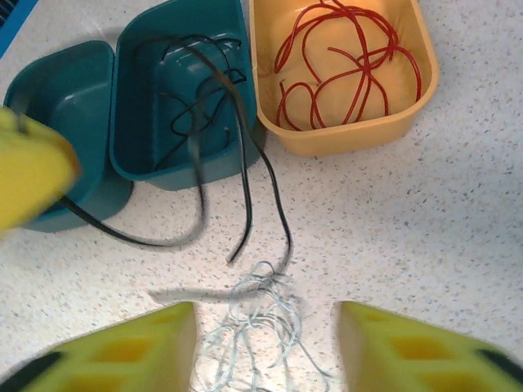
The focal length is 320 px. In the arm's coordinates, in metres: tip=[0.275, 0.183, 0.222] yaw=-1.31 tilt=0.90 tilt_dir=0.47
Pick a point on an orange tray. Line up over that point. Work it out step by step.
Orange tray: at (343, 142)
Spot straight below the gripper: (327, 331)
Offset right in the picture ≈ 0.032 m
Offset up in the picture ≈ 0.162 m
Picture right, in the arm's axes = (cos(yaw), sin(yaw)) = (cos(-1.31), sin(-1.31)) = (0.258, -0.966)
Picture up, in the arm's axes = (-sin(yaw), cos(yaw)) = (0.966, 0.258)
Move = offset right * picture right + offset up * picture up = 0.032 * (0.258, -0.966) + 0.162 * (0.966, 0.258) = (0.165, 0.011) m
Goal = tip + move = (0.275, 0.183) + (0.165, 0.011) = (0.440, 0.194) m
Distance to move = sqrt(0.165^2 + 0.011^2) = 0.165 m
Lined up already (within 0.02 m)? 0.165 >= 0.02, so no
